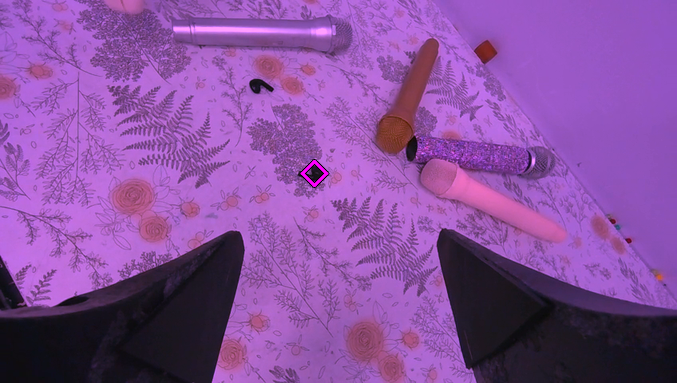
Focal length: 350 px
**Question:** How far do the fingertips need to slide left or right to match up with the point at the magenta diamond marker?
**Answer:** left by 32mm

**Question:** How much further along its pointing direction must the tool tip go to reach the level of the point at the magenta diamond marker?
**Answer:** approx. 209mm

